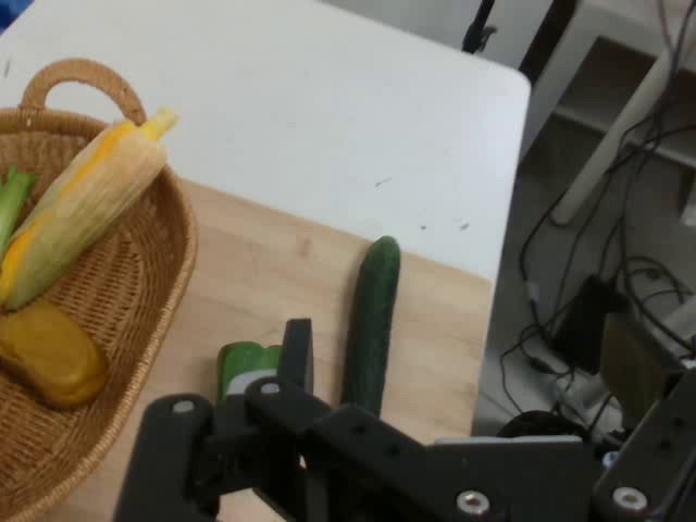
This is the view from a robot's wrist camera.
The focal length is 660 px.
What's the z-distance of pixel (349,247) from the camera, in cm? About 63.3 cm.
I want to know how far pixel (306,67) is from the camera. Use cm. About 76.3 cm.
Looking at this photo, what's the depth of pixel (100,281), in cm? About 56.3 cm.
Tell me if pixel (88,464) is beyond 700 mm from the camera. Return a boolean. False
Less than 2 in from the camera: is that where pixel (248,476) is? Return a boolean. False
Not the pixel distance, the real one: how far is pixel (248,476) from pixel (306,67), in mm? About 685 mm.
